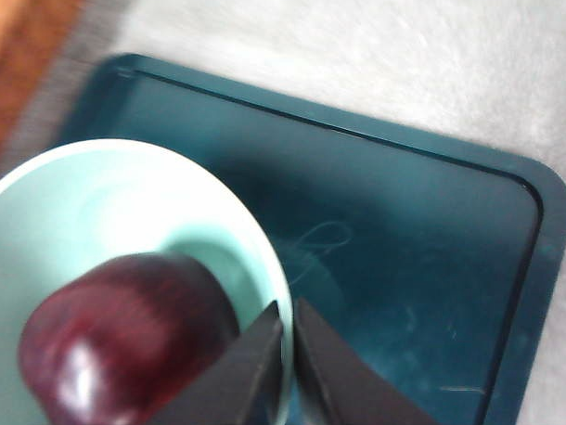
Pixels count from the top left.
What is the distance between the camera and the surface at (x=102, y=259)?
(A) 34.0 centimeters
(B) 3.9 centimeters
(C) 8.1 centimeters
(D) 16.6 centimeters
(D) 16.6 centimeters
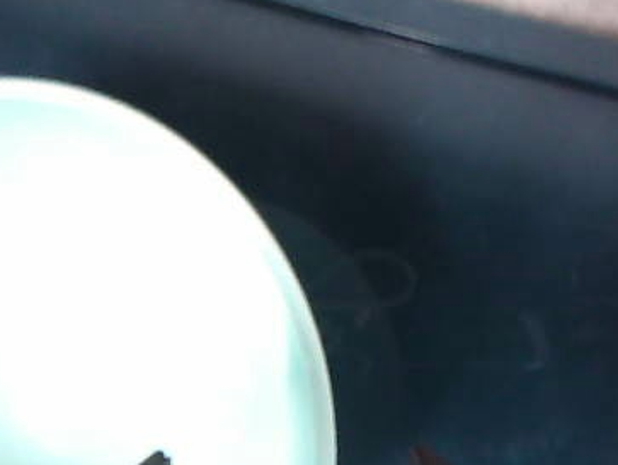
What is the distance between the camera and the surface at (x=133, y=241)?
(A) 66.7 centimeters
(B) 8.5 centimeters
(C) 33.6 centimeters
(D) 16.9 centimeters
(D) 16.9 centimeters
